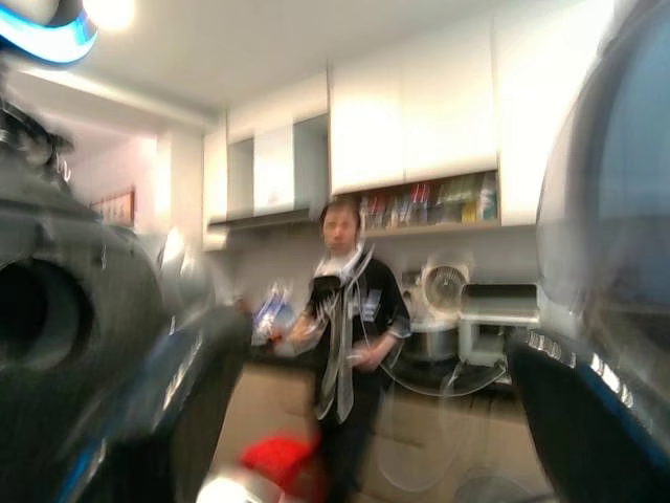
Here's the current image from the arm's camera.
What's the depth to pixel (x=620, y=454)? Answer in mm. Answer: 70 mm.
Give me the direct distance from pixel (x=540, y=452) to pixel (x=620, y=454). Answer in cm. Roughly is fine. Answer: 2 cm.
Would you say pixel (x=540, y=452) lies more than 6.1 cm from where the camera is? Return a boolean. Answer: True
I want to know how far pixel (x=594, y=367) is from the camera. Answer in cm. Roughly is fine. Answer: 8 cm.
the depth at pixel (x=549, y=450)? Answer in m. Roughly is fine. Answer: 0.09 m.
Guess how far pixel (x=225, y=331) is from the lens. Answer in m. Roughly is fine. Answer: 0.08 m.
